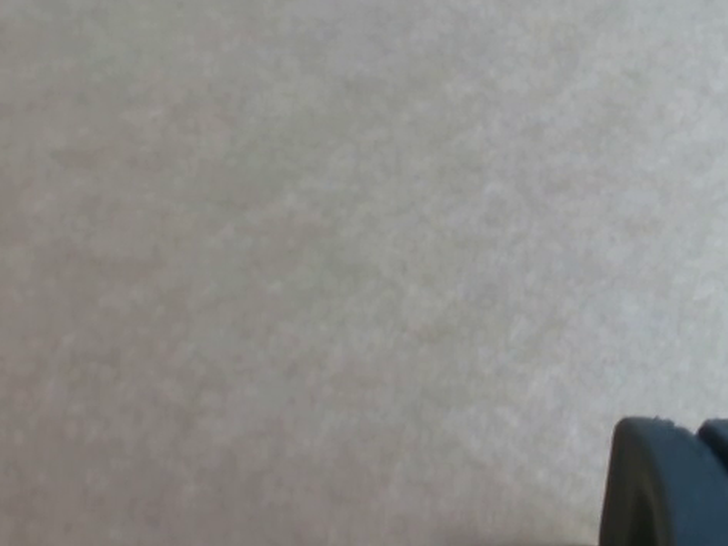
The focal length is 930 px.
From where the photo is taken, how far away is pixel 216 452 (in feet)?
0.523

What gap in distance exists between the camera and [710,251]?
0.689 feet

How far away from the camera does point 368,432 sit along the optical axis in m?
0.167

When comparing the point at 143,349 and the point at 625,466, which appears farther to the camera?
the point at 143,349

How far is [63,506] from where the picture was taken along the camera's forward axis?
0.487 ft

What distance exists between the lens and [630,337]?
19.2 centimetres

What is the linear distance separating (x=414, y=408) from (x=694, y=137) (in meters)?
0.110

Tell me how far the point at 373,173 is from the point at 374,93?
0.086 ft

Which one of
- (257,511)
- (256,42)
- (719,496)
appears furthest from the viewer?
(256,42)

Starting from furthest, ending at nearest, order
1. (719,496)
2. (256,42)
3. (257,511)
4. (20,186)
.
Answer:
(256,42), (20,186), (257,511), (719,496)

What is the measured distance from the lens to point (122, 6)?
226 millimetres

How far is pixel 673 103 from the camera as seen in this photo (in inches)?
9.42

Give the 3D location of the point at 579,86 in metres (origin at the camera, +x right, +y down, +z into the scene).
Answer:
(0.053, -0.046, 0.237)

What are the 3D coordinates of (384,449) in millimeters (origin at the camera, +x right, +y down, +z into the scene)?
(4, 32, 166)

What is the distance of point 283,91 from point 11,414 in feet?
0.328

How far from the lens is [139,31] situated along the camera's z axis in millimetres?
222

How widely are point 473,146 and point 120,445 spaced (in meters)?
0.108

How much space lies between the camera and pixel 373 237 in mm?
196

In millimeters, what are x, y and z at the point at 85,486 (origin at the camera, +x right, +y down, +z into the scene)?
(-46, 35, 151)

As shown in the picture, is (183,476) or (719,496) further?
(183,476)

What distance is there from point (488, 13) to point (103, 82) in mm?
103

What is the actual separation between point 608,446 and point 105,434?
91mm
